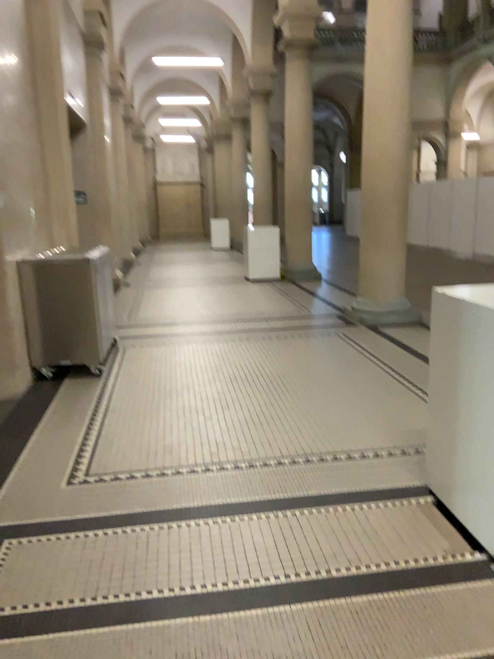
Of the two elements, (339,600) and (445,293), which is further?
(445,293)

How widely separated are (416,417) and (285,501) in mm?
1369

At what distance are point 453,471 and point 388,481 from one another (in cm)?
43

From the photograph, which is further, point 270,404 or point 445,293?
point 270,404

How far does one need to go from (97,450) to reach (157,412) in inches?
25.2

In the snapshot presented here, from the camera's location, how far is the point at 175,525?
8.02 feet

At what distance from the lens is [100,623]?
1.88m

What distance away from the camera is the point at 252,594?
2.00m

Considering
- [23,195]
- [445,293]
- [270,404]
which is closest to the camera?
[445,293]

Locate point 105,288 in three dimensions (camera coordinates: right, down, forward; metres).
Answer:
(-1.21, -0.33, 4.66)

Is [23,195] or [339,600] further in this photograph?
[23,195]

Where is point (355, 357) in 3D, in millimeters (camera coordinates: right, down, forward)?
(957, 271, 4922)

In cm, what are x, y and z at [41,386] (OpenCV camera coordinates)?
(-167, 47, 443)

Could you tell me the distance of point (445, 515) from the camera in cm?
247

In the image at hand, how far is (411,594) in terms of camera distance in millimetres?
1981

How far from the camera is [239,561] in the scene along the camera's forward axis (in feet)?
7.19

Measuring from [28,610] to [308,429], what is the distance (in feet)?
6.26

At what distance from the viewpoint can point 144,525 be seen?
96.5 inches

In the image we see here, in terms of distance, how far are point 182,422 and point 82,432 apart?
633 millimetres

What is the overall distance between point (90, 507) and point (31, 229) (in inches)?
110

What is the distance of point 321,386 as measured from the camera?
166 inches

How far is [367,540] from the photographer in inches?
90.4

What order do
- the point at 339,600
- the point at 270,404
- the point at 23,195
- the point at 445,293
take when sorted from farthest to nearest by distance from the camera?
the point at 23,195 → the point at 270,404 → the point at 445,293 → the point at 339,600
